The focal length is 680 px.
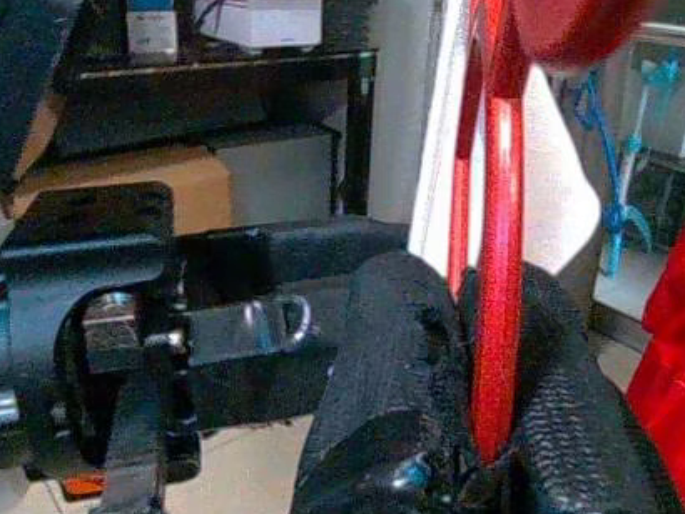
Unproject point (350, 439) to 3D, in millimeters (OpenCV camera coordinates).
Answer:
(1, 16, 62)

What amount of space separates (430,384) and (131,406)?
77mm

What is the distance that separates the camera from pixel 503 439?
63mm

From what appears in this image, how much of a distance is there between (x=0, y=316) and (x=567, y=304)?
10.1 cm

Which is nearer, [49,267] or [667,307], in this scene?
[49,267]

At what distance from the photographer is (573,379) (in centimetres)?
6.7

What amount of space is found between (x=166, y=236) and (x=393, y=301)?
7.5 cm

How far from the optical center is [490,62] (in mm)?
69

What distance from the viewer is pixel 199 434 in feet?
0.460

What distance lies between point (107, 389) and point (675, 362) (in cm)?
65.6

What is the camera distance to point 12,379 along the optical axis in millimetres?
126

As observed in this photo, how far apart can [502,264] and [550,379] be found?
0.013m

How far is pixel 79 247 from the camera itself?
0.131 metres

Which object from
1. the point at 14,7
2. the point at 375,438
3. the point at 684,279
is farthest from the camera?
the point at 684,279

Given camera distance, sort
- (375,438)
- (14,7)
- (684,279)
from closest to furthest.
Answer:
(375,438) < (14,7) < (684,279)

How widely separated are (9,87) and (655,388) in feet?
2.381

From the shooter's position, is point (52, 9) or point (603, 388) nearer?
point (603, 388)

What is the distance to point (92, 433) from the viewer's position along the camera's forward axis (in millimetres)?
134

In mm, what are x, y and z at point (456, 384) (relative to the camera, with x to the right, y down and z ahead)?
(11, 12, 66)

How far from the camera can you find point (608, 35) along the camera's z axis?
1.84 inches

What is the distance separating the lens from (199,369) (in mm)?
133

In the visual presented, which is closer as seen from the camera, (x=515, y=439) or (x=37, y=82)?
(x=515, y=439)

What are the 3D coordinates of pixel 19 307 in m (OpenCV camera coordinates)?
(-0.057, 0.009, 0.126)
